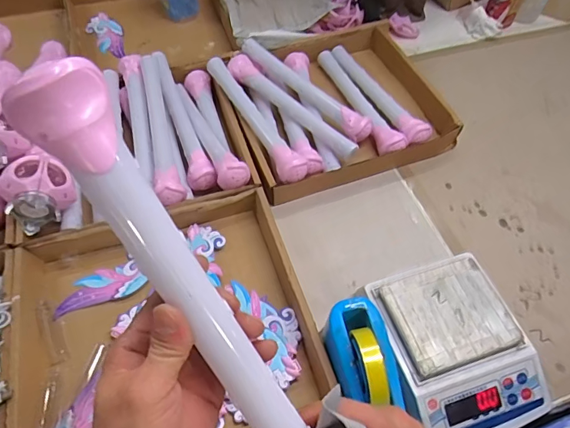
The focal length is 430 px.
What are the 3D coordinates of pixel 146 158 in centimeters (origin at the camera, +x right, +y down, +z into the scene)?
(-23.1, -9.2, 71.9)

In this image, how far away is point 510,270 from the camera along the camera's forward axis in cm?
67.6

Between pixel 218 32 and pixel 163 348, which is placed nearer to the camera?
pixel 163 348

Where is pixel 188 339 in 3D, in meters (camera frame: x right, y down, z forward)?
(-0.055, 0.071, 0.243)

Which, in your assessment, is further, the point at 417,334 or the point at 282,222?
the point at 282,222

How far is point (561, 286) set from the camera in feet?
2.160

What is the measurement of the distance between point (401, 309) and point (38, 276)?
21.08 inches

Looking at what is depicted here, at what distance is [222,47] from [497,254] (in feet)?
2.450

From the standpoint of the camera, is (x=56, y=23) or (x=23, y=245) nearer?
(x=23, y=245)

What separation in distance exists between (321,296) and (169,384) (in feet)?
1.422

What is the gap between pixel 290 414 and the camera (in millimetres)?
268

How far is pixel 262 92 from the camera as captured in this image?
2.772 feet

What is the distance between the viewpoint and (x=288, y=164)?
2.314 feet

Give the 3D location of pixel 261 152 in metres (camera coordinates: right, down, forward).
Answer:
(-0.041, -0.108, 0.752)

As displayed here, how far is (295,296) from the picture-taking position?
59.6 centimetres

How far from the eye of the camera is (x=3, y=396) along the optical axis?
51.0cm

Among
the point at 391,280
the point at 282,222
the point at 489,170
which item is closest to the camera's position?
the point at 391,280

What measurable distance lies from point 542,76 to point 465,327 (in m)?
0.959

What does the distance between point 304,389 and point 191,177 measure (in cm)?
38.3

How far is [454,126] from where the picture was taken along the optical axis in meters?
0.807

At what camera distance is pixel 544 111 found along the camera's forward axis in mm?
904

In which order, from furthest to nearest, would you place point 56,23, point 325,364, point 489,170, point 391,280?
1. point 56,23
2. point 489,170
3. point 391,280
4. point 325,364

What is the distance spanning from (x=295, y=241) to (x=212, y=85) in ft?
1.277
